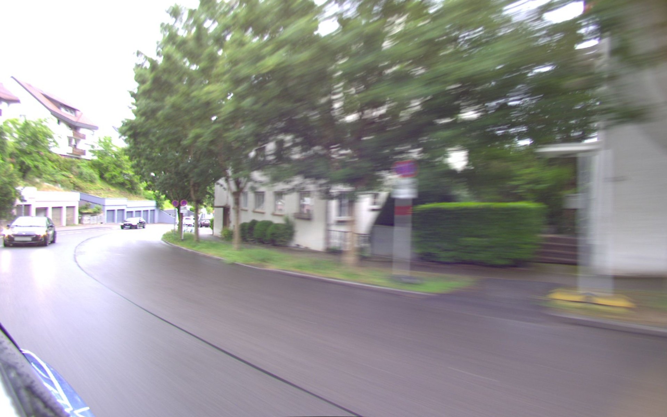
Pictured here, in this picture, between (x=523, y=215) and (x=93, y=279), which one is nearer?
(x=93, y=279)

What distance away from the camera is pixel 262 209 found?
2342 centimetres

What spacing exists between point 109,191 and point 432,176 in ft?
216

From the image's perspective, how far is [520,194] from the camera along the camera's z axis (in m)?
14.7

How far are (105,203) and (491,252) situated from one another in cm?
5802

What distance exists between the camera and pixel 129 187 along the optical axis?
6665 cm

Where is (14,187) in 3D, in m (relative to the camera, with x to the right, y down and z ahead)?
(-25.13, -1.54, 27.76)

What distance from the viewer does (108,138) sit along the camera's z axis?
61477 mm

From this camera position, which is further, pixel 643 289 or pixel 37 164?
pixel 37 164

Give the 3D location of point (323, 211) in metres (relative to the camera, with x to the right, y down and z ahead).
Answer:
(-0.21, 0.16, 15.55)

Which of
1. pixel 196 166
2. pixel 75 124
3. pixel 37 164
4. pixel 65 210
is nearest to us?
pixel 196 166

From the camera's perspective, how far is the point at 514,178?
913 centimetres

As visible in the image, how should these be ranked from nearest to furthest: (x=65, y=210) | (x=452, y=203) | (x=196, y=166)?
1. (x=452, y=203)
2. (x=196, y=166)
3. (x=65, y=210)

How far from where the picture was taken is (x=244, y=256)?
13.0 m

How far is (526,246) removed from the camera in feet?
30.7

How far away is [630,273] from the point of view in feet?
26.9

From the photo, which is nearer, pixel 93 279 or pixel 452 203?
pixel 93 279

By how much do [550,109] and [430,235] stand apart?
5550 millimetres

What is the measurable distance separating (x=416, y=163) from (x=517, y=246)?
3771mm

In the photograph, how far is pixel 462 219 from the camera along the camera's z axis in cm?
1049

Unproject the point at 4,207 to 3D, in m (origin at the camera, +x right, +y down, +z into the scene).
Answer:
(-26.22, 0.01, 28.09)

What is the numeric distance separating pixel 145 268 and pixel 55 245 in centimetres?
1152

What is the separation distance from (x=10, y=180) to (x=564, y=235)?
3525cm
